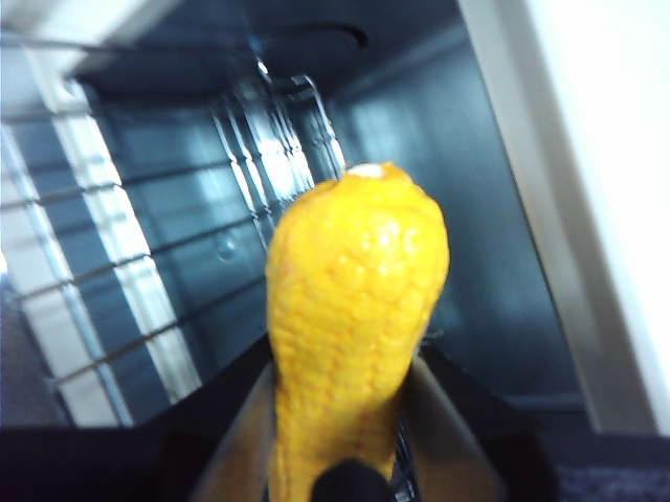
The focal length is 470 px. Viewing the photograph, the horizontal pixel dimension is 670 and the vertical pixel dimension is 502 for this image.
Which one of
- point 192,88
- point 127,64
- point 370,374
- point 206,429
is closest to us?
point 206,429

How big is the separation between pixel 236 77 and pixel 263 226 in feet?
0.253

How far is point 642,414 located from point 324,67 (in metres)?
0.225

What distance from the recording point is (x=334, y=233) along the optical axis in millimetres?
89

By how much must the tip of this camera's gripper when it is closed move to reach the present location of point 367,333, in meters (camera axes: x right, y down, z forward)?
(0.005, -0.009, -0.039)

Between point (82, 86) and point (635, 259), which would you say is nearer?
point (635, 259)

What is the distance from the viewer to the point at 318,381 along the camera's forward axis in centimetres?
10.1

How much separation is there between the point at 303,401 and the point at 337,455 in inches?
0.61

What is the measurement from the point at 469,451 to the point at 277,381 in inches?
1.84

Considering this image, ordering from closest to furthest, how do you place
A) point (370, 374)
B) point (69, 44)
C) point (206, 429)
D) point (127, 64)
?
point (206, 429) → point (370, 374) → point (69, 44) → point (127, 64)

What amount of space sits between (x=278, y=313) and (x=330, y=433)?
3.0 centimetres

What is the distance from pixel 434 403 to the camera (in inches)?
3.75

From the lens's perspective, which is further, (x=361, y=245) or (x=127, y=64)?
(x=127, y=64)

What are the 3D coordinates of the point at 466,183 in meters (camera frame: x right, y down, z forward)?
(0.074, -0.040, 0.284)

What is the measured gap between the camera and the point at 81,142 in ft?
0.583

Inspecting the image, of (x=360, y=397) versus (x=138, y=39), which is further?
(x=138, y=39)

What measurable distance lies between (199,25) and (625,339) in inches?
6.31

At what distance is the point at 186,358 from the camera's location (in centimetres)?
19.2

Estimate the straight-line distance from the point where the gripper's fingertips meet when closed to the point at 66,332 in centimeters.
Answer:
9.9

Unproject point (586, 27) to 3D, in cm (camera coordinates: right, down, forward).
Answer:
(4.4, -4.1, 8.7)

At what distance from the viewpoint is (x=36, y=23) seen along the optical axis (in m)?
0.153

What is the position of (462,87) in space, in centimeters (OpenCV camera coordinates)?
(6.7, -9.1, 26.6)

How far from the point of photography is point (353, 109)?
1.001 feet

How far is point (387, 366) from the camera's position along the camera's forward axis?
10.0 cm

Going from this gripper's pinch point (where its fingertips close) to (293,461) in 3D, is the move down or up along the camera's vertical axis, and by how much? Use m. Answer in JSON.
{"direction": "down", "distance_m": 0.024}

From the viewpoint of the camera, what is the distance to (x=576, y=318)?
0.334 ft

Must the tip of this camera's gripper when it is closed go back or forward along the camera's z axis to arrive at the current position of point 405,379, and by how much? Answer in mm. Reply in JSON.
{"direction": "back", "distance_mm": 23}
